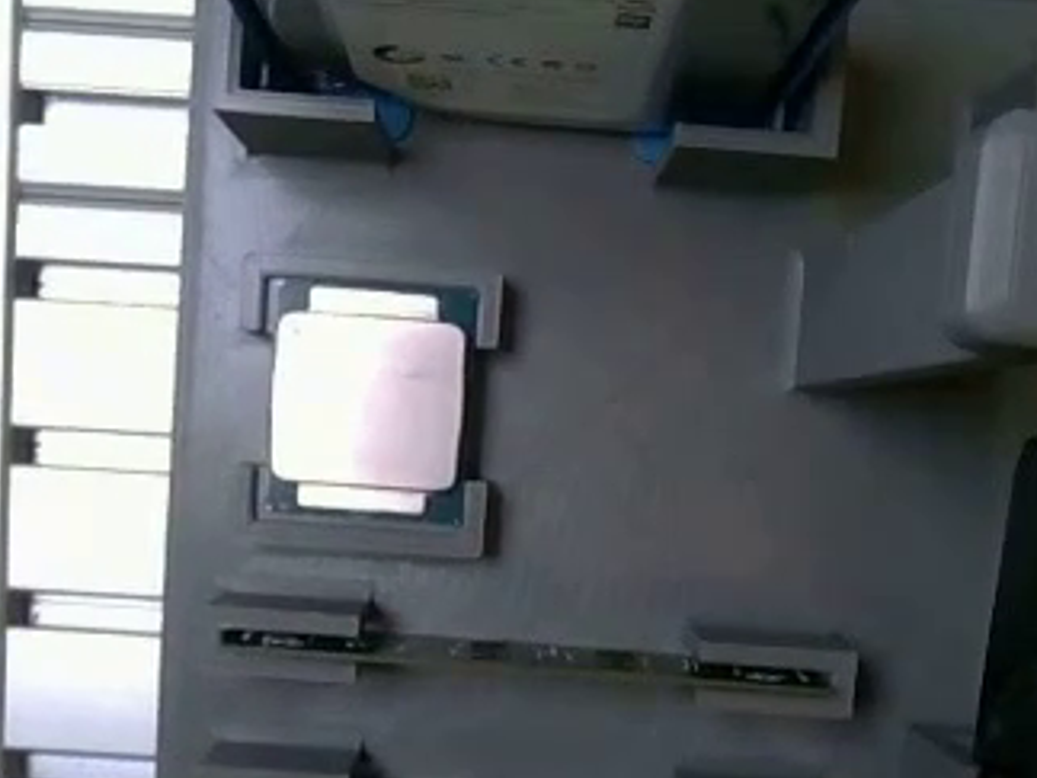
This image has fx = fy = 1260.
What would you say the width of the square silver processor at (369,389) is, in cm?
4.2 cm

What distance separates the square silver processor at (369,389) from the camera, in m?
0.283 m

